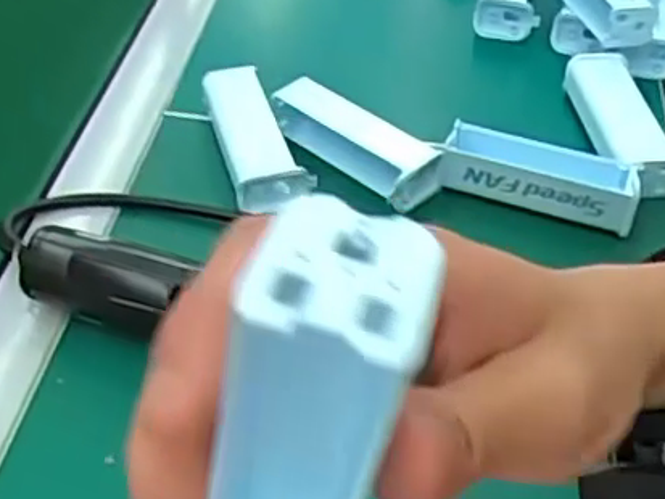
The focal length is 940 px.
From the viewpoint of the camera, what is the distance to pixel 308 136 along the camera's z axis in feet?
1.743

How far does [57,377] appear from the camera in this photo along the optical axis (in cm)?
41.2

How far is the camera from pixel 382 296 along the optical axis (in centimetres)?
13.4

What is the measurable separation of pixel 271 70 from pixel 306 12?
6.9 centimetres

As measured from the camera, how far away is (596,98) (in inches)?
22.60

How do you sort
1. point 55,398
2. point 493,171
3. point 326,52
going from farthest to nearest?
point 326,52 → point 493,171 → point 55,398

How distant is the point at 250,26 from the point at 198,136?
1.154 feet

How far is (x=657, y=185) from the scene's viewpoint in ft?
1.690

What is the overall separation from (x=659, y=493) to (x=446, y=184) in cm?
27.8

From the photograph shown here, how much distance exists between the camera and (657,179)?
512mm

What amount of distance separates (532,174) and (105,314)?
224 millimetres

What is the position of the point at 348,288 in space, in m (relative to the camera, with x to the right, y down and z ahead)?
(0.002, 0.006, 0.134)

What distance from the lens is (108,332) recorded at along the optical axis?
429 millimetres

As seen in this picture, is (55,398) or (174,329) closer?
(174,329)

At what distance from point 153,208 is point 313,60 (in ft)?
1.456

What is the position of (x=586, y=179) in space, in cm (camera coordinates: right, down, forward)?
(12.9, -3.6, 48.0)

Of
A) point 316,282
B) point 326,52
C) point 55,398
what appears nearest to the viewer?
point 316,282

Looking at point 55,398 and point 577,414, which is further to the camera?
point 55,398

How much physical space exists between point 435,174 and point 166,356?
37.9 centimetres

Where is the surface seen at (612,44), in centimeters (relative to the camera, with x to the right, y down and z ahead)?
(17.2, -12.6, 58.1)

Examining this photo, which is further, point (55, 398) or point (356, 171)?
point (356, 171)

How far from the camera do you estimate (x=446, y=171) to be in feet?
1.663

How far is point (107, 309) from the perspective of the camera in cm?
42.4
